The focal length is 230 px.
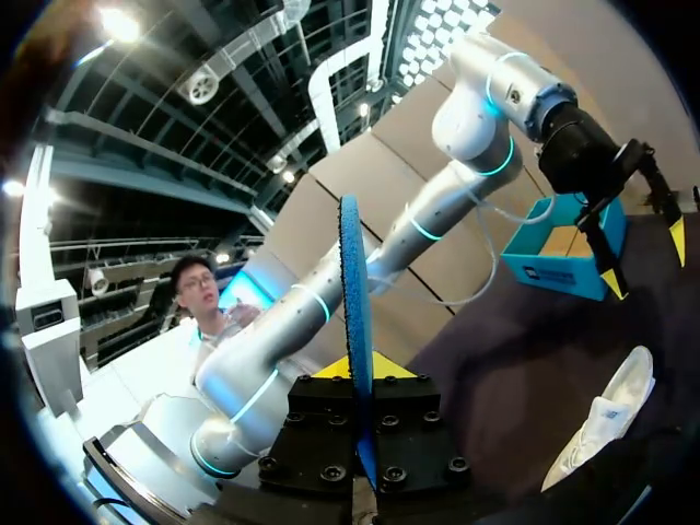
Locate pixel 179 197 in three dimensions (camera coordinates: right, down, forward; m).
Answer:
(-4.430, -1.716, 3.988)

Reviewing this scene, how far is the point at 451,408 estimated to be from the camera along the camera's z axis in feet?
1.777

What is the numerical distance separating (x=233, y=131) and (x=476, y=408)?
6665mm

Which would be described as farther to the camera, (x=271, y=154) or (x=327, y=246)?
(x=271, y=154)

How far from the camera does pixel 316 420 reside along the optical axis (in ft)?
0.235

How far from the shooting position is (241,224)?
7.019 m

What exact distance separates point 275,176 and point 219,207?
216.0 cm

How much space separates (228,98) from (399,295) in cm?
547.8

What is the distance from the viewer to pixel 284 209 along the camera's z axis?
1.688 m

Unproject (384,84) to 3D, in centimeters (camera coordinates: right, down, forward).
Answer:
(55.7, -538.3, 513.0)

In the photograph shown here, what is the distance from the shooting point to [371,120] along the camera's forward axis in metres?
6.246

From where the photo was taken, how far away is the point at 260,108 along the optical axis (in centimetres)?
417.2

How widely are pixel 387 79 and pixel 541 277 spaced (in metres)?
7.135

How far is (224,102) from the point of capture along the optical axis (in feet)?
11.204

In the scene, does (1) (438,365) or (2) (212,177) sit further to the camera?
(2) (212,177)

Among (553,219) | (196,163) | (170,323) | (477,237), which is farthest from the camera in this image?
(170,323)

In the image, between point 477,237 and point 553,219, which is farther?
point 477,237

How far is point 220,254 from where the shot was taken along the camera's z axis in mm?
7143

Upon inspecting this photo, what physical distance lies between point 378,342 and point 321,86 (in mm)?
5398

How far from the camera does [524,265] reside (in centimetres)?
58.4

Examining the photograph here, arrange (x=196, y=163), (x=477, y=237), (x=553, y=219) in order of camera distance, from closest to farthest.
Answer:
1. (x=553, y=219)
2. (x=477, y=237)
3. (x=196, y=163)

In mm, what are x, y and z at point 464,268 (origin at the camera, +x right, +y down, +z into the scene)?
(811, -6, 1771)

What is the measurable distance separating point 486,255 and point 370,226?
3.666ft
